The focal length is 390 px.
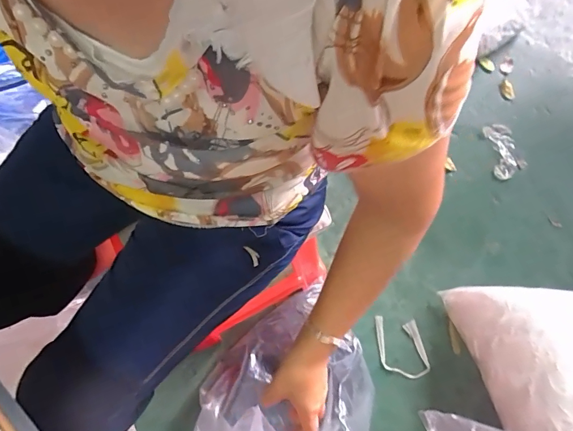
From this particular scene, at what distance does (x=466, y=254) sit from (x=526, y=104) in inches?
21.77

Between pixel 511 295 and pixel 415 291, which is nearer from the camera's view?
pixel 511 295

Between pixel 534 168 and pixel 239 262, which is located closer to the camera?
pixel 239 262

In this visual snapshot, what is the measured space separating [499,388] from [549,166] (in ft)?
2.05

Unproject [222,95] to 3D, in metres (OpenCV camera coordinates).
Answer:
(-0.037, -0.070, 0.225)

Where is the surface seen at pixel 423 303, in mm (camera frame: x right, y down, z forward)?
(347, 221, 977)

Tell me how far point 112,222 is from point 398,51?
21.24 inches

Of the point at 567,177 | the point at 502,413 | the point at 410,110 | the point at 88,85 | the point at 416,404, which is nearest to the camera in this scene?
the point at 410,110

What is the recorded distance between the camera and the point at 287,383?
1.450 feet

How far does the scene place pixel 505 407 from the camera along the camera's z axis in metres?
0.80

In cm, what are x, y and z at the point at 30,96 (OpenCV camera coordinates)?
(-49.4, -22.9, 74.8)

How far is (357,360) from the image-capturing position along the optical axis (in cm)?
83.8

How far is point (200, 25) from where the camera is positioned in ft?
0.62

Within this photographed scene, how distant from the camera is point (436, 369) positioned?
0.93 metres

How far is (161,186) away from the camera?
361 mm

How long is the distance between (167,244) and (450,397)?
0.79 m

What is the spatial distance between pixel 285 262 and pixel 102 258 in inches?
13.29

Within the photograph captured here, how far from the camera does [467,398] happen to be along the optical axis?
2.927 feet

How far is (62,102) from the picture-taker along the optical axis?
30.0cm

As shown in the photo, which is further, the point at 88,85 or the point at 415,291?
the point at 415,291

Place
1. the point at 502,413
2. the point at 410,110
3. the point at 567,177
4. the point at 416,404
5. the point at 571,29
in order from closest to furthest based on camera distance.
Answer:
the point at 410,110 < the point at 502,413 < the point at 416,404 < the point at 567,177 < the point at 571,29

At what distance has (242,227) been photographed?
0.41 meters

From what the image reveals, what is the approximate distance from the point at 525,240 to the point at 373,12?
3.729 ft
